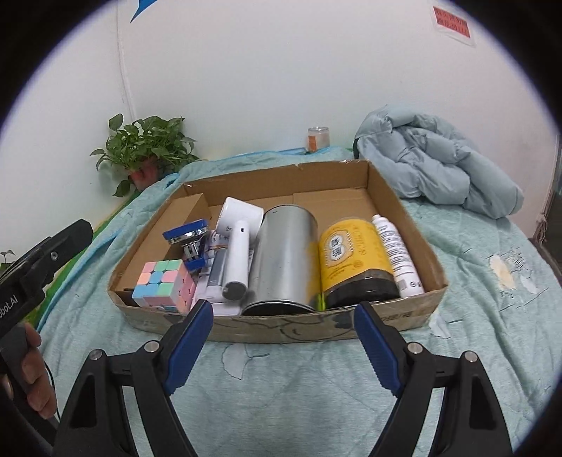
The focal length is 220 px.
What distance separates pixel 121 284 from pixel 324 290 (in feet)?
0.965

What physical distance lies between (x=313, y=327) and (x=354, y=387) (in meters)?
0.083

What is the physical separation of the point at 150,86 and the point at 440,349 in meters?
1.267

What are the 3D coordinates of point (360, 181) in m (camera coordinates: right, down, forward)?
(0.173, -0.136, 0.454)

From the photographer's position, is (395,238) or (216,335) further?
(395,238)

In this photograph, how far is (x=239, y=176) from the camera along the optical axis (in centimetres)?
47.4

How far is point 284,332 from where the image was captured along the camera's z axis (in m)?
0.209

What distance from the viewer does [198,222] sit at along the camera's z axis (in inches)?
9.68

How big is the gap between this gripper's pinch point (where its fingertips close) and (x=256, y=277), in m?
0.095

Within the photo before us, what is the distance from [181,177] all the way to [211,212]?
33.7 cm

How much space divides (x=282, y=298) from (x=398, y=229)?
0.224 m

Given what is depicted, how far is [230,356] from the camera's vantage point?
22.8cm

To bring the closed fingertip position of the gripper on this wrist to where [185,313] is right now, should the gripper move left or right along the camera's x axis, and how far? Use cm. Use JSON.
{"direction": "left", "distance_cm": 10.5}

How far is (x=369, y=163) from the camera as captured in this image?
0.418 meters

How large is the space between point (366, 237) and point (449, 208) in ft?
1.113

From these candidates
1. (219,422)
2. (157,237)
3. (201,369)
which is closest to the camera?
(219,422)

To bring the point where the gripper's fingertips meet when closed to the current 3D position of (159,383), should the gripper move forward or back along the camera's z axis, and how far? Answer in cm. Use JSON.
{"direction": "back", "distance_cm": 7.9}

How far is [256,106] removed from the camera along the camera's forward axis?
2.527ft

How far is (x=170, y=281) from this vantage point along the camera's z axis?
0.700ft

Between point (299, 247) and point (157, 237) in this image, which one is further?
point (157, 237)

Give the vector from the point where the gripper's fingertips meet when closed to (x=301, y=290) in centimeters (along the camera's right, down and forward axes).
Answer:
(1.6, 1.1, 7.4)

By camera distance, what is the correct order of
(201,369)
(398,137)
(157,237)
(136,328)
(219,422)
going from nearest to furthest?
(219,422)
(201,369)
(136,328)
(157,237)
(398,137)

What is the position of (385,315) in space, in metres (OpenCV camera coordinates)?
(0.100, 0.073, 0.187)

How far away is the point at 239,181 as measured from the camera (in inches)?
18.94

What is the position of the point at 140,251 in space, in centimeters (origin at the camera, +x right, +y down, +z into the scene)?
(-25.0, 1.7, 31.7)

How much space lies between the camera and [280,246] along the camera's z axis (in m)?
0.244

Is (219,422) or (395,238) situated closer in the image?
(219,422)
